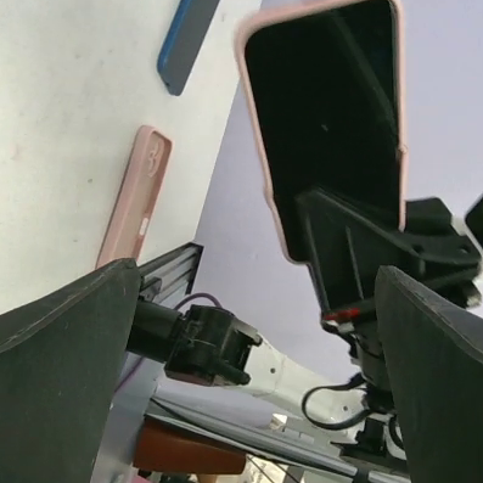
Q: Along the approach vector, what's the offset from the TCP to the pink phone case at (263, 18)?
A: About 10.4 cm.
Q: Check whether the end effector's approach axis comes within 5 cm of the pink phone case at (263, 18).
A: Yes
